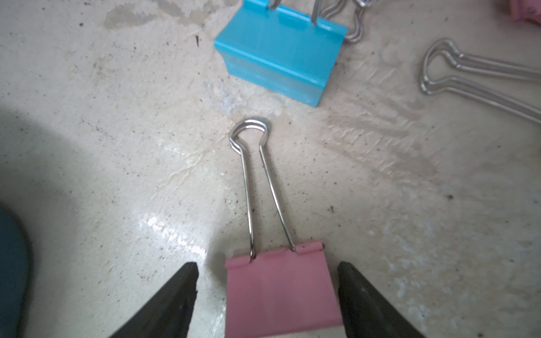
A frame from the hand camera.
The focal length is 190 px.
Query: Compute the left/right, up/down and forward/back components of the move to the teal clip @ (x=279, y=51), in the hand frame. (Unit: cm) A rough figure will do. Answer in JSON. Count left and down and forward as positive.
Result: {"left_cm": 0, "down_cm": -9, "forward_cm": 3}
